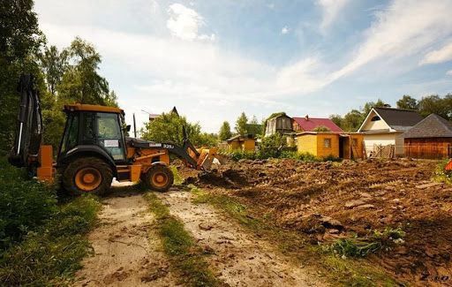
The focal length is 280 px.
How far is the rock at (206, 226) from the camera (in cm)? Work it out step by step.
Opposite edges: (198, 225), (213, 227)
Physical span ≈ 31.7 cm
Span in the image = √((213 − 198)² + (227 − 225)²) = 15 px
Distance = focal length × physical span / span in the image = 280 × 31.7 / 15 = 591.7 cm
